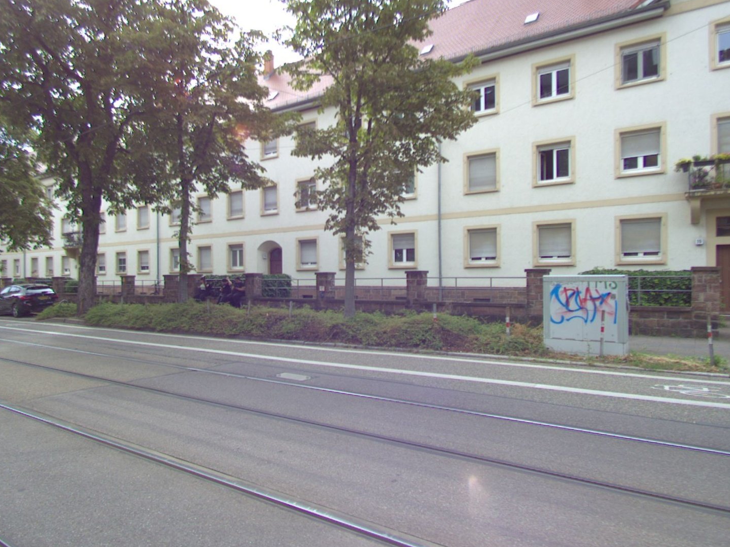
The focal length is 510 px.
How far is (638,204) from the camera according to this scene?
60.6 feet

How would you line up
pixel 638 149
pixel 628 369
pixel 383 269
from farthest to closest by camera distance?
pixel 383 269
pixel 638 149
pixel 628 369

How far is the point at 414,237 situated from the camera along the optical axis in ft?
75.5

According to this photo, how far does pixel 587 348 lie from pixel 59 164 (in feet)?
75.9

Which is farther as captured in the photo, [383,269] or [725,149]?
[383,269]

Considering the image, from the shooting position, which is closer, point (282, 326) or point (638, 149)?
point (282, 326)

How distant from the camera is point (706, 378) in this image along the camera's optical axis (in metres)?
8.28

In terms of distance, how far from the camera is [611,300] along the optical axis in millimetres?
9891

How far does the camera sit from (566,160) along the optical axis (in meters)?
24.1

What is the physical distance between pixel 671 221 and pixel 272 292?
1508cm

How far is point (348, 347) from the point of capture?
11.6 m

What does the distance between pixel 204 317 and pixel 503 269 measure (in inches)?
473

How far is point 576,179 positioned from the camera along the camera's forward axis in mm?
19454

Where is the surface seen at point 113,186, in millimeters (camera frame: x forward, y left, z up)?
(22607, 11707, 3960)

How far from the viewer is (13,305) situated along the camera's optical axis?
21.2 m

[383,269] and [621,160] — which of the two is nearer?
[621,160]

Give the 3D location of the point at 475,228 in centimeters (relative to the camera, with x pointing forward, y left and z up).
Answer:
(2142, -448, 179)

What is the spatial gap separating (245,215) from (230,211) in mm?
1465

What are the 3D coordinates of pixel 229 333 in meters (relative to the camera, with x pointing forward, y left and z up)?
(13.53, 3.71, -1.58)

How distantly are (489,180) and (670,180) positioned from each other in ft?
20.0

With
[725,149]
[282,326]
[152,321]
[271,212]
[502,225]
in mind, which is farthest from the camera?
[271,212]

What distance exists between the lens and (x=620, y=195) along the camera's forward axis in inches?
738

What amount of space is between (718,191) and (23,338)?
20.7 metres
